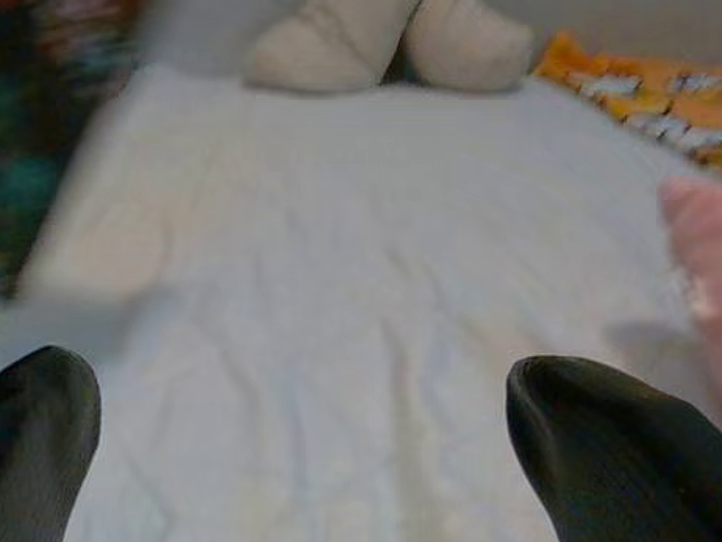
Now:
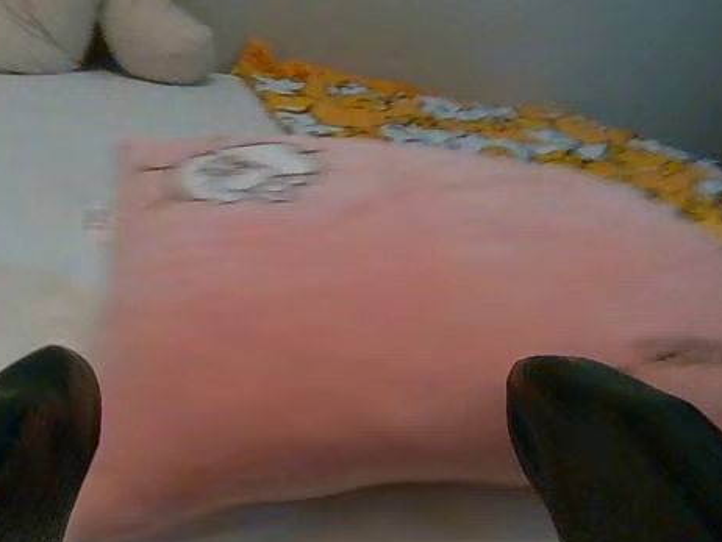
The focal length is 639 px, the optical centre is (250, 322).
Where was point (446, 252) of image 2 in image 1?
out of view
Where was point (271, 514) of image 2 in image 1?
out of view
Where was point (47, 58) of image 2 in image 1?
[354, 76]
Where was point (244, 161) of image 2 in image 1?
out of view
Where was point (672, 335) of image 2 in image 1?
out of view
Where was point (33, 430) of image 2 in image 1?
on the gripper
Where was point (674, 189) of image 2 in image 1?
out of view
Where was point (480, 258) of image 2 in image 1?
out of view
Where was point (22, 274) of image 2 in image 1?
[500, 337]
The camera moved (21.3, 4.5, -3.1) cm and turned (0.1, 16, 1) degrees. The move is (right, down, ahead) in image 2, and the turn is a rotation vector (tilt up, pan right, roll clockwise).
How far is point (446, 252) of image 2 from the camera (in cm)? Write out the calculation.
Match in image 1: out of view, so can't triangulate
Depth by eye ≈ 30.7 cm
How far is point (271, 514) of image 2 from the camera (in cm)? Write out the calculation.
Match in image 1: out of view, so can't triangulate
Depth by eye ≈ 29.6 cm
